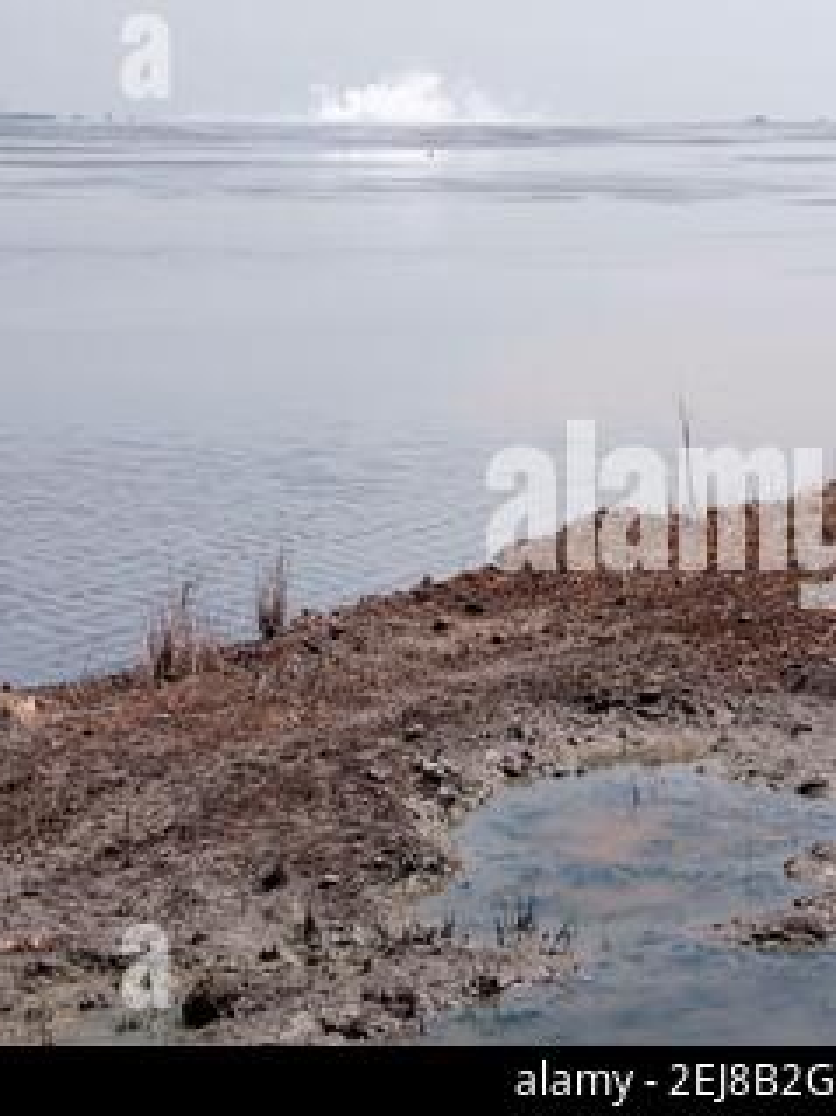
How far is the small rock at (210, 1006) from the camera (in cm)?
965.6
